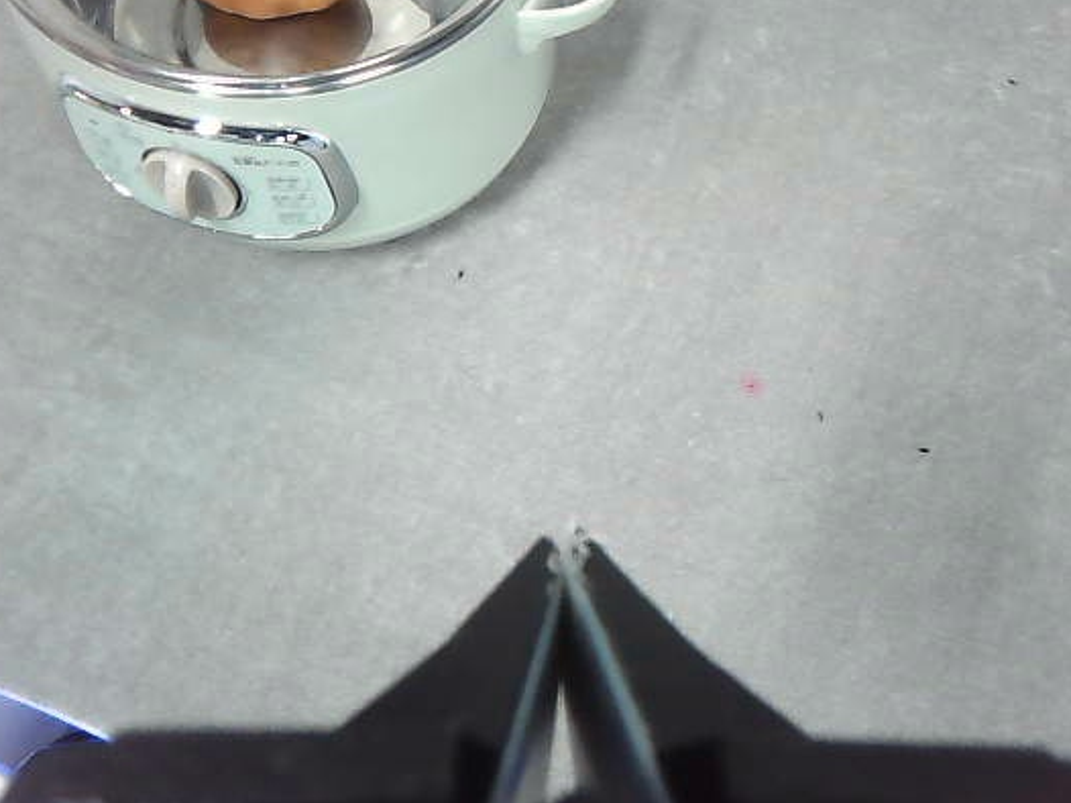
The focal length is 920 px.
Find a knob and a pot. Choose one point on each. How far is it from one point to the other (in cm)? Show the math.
Knob: at (194, 188), depth ≈ 37.9 cm
Pot: at (343, 127), depth ≈ 36.9 cm
Difference across the image ≈ 6.7 cm
Depth difference = 37.9 - 36.9 = 1.0 cm
Total distance = √(difference across the image² + depth difference²) = √(6.7² + 1.0²) = 6.8 cm
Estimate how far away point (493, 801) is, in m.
0.07
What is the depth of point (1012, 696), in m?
0.42
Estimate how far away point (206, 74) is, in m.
0.35
